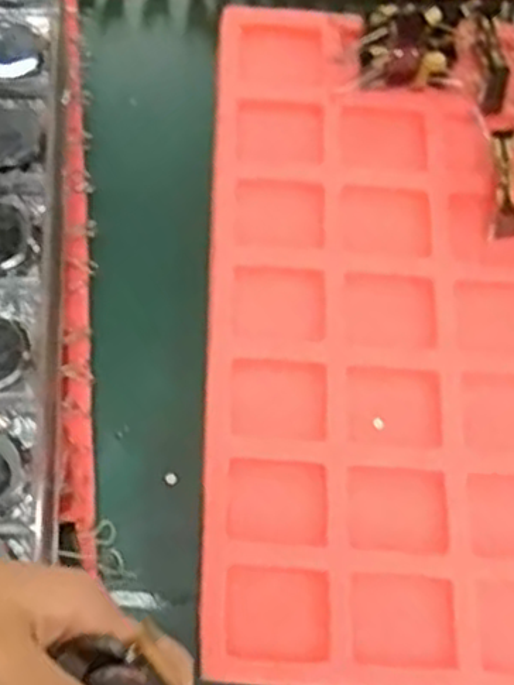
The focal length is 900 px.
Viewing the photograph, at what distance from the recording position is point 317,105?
698mm

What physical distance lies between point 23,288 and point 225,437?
0.558 feet

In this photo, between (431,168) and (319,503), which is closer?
(319,503)

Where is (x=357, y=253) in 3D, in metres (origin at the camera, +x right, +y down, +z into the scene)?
(0.071, -0.065, 0.662)

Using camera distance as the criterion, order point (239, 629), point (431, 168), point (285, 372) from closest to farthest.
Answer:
point (239, 629), point (285, 372), point (431, 168)

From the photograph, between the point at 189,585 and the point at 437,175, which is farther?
the point at 437,175

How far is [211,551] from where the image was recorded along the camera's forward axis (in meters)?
0.58

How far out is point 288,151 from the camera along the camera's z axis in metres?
0.68

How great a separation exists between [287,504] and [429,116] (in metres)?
0.32

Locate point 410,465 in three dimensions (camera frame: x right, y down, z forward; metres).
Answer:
(0.101, 0.082, 0.620)

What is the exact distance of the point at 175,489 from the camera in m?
0.61

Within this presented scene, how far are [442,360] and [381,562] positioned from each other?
14.7cm

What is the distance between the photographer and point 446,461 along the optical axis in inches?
24.62

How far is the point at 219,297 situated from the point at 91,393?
0.11 meters

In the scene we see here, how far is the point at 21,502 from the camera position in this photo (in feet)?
1.59

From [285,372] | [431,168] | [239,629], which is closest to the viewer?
[239,629]

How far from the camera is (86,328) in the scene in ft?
2.01

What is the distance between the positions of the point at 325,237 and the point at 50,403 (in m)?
0.25

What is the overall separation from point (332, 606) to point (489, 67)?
41.4 centimetres

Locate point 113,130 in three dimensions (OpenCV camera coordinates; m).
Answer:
(-0.120, -0.176, 0.736)

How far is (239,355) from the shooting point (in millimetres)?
625

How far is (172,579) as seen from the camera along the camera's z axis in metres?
0.59

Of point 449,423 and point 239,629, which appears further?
point 449,423
